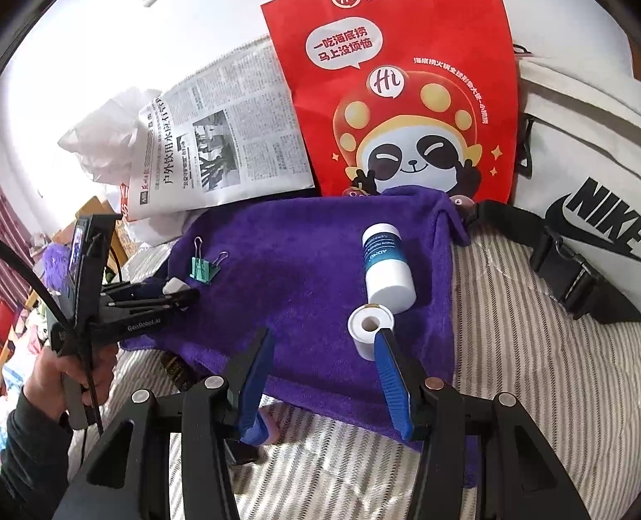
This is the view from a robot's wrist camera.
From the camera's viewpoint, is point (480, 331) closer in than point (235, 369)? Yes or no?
No
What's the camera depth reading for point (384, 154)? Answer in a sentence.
Looking through the camera, point (384, 154) is about 0.235 m away.
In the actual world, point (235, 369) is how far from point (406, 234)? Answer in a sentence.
The vector from point (235, 369) to point (406, 234) has a length of 0.209 m.
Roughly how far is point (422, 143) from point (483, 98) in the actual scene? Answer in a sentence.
Taking depth into account, point (422, 143) and point (483, 98) are 0.079 m apart.
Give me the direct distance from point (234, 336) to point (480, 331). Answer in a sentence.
Between point (234, 336) and point (480, 331), the distance is 0.207 m.
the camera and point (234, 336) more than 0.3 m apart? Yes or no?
No
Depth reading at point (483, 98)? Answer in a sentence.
From the viewpoint of this photo, point (483, 98) is 0.159 m away.
